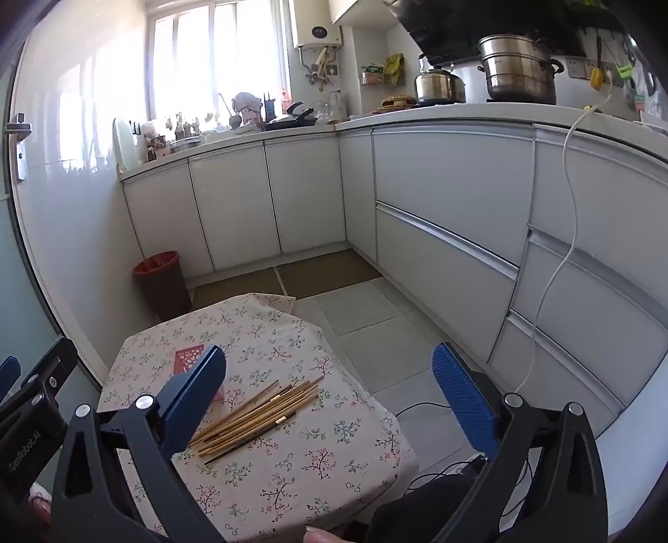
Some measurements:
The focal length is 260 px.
[INFO] the point at (188, 289) depth value: 136.5 centimeters.
[INFO] the point at (379, 340) depth value: 92.3 centimeters.
[INFO] the point at (353, 237) depth value: 146.0 centimeters.
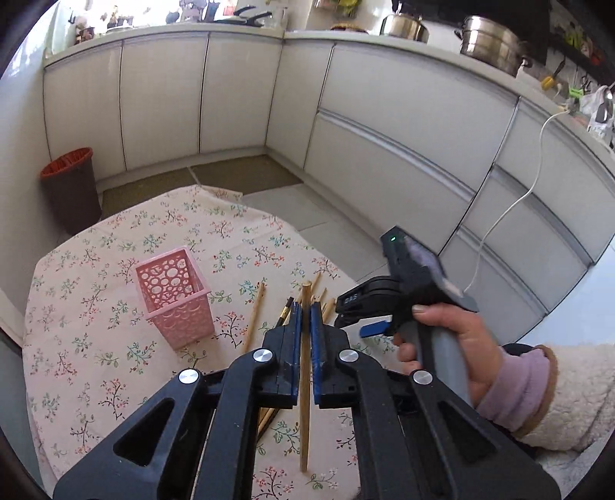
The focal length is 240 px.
[INFO] the point at (249, 292) depth value: 35.0 centimeters.
[INFO] the point at (206, 300) depth value: 22.5 centimeters.
[INFO] the point at (175, 406) depth value: 4.6 centimeters.
